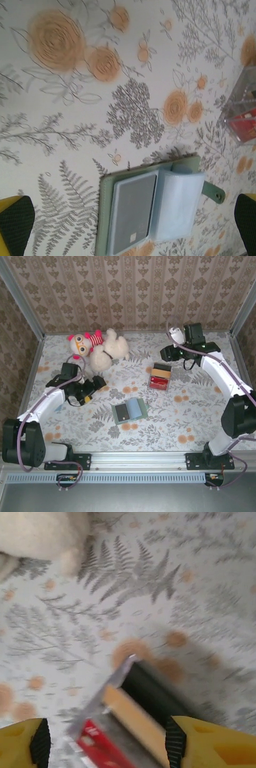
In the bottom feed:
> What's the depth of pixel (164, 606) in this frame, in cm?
32.9 cm
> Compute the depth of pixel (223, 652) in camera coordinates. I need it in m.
0.304 m
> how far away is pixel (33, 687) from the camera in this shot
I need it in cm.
32.4 cm
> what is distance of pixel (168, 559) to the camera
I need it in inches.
13.6 in
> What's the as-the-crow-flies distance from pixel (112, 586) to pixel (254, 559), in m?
0.172 m
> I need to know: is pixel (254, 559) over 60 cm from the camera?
nope
